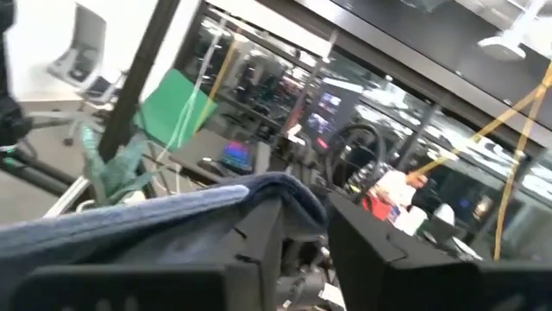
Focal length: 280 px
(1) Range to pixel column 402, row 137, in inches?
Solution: Somewhere near 153.8 inches.
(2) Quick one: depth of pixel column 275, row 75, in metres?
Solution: Somewhere near 3.995 metres.
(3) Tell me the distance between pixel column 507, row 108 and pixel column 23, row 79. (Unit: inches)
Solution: My estimate is 217.0 inches.
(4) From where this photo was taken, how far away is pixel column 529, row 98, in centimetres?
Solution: Depth: 347.0 centimetres.
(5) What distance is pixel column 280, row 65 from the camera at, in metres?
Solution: About 3.975 metres from the camera.
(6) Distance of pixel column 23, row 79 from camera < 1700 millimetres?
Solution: no
